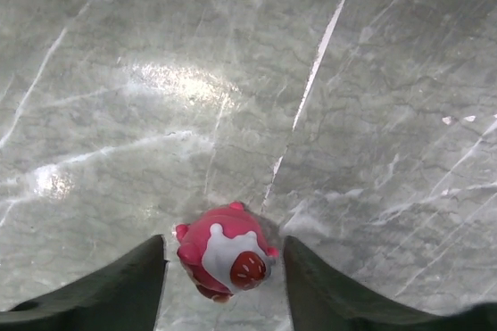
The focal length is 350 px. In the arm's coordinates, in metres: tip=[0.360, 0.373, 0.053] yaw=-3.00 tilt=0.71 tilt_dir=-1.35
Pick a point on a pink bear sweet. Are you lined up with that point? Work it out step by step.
Pink bear sweet: at (226, 256)
Going straight down, the gripper lands at: (223, 244)
Offset right in the picture ~ 0.003 m
Offset up in the picture ~ -0.002 m
Picture right, in the arm's axes = (cos(yaw), sin(yaw)) = (cos(-3.00), sin(-3.00)) = (-0.990, -0.141)
Picture up, in the arm's axes = (-sin(yaw), cos(yaw)) = (0.141, -0.990)
Move = offset right * picture right + offset up * picture up = 0.003 * (-0.990, -0.141) + (-0.002) * (0.141, -0.990) = (-0.003, 0.002) m
New position = tip + move = (0.360, 0.373) + (-0.003, 0.002) = (0.357, 0.375) m
Distance to move = sqrt((-0.003)**2 + 0.002**2) = 0.004 m
Lined up (within 0.02 m)? 0.004 < 0.02, so yes
